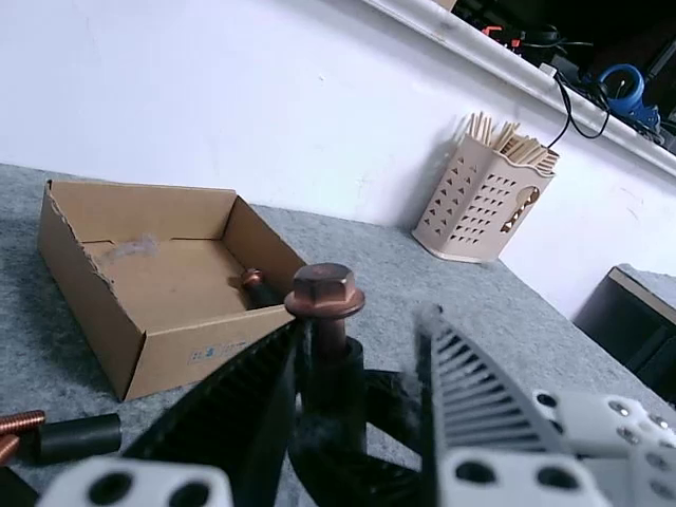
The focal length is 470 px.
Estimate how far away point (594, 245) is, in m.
1.02
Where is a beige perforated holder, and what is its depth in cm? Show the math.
Pixel: (480, 207)
Opposite edges: (454, 259), (506, 159)
Span in the image = sqrt((506 - 454)**2 + (259 - 159)**2) = 113 px
Real span ~ 15.5 cm
Distance from the camera = focal length * real span / span in the image = 470 * 15.5 / 113 = 64.5 cm
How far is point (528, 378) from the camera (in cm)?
46.7
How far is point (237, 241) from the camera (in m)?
0.43
